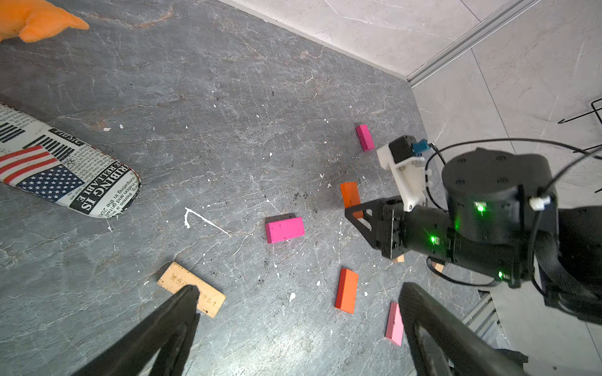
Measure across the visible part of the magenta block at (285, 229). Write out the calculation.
True size: about 6.2 cm
Opposite edges: (266, 234), (303, 225)
Size in pixels = sqrt((303 - 266)^2 + (234 - 225)^2) = 38 px
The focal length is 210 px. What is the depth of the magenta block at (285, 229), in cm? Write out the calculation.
Distance = focal length * true size / size in pixels = 210 * 6.2 / 38 = 34.3 cm
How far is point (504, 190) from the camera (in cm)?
15.8
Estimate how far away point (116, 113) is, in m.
0.26
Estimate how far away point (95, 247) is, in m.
0.22
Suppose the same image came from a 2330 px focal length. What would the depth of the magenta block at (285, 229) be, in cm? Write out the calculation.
Distance = focal length * true size / size in pixels = 2330 * 6.2 / 38 = 380.2 cm
